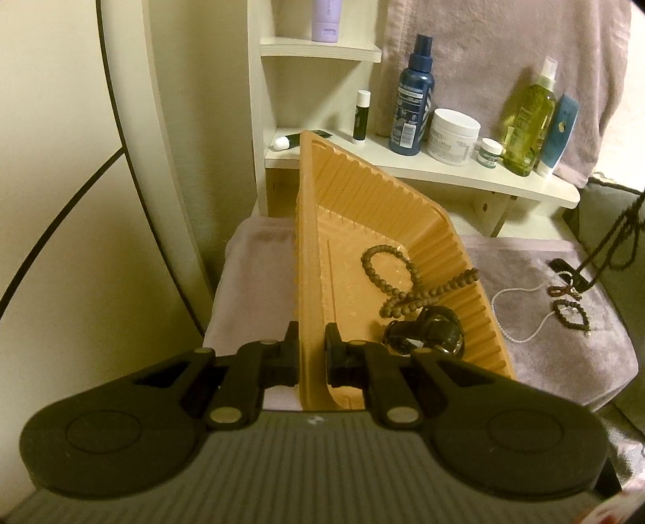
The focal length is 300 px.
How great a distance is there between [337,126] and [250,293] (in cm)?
25.2

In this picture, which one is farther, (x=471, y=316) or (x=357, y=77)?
(x=357, y=77)

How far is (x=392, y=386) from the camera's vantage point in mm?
72

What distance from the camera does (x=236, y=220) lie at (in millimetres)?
529

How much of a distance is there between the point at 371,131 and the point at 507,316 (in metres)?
0.299

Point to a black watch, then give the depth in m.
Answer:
(428,335), 0.203 m

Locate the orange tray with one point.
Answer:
(362, 188)

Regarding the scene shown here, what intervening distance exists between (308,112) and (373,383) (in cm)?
38.0

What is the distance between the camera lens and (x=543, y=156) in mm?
353

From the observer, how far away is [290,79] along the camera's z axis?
1.096 feet

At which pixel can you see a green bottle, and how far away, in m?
[529, 124], 0.304 m

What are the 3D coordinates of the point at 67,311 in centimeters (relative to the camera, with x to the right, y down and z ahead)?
(-30.5, 6.1, 26.0)

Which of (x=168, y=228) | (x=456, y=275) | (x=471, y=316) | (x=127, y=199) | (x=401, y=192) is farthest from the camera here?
(x=168, y=228)

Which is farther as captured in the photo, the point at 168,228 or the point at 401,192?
the point at 168,228

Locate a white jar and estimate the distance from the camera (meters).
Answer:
[454, 136], 0.316 meters

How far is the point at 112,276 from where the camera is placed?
0.356m

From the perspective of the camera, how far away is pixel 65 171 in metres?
0.233

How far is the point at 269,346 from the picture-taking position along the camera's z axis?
0.097 m

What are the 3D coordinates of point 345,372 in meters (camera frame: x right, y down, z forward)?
(0.008, 0.037, 0.095)

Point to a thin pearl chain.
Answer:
(521,319)

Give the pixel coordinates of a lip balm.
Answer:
(360, 116)

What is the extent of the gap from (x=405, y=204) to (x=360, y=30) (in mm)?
226

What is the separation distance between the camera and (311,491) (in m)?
0.040
